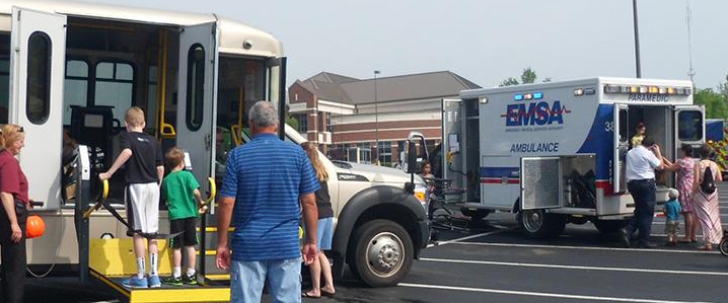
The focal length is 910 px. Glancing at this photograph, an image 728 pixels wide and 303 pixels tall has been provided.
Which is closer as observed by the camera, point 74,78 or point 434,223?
point 74,78

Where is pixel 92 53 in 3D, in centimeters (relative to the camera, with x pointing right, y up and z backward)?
(-299, 108, -998)

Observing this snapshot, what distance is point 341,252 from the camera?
9731mm

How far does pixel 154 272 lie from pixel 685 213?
9583 mm

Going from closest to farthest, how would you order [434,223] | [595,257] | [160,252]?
[160,252], [595,257], [434,223]

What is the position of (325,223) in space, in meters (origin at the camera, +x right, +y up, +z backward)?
(-0.39, -0.74, -9.29)

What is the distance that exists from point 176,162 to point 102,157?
2.52 m

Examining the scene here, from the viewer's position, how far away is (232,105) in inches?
380

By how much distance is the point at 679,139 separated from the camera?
15315 millimetres

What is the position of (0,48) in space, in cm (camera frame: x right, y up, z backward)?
(-321, 91, -798)

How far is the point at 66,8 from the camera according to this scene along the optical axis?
27.2 ft

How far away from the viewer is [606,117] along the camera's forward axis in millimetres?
14257

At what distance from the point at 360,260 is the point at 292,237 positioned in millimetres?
4586

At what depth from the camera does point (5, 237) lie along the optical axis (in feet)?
23.4

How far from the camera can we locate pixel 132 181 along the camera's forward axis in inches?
303

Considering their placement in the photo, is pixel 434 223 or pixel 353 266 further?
pixel 434 223

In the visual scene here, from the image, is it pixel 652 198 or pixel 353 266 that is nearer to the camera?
pixel 353 266

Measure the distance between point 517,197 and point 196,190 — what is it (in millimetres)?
8548

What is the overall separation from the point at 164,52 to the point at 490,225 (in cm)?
989

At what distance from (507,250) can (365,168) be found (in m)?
4.37

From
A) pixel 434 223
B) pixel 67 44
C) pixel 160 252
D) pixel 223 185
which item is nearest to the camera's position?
pixel 223 185

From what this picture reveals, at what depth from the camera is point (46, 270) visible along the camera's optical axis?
8.17 metres

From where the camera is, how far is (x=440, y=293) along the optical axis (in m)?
9.71
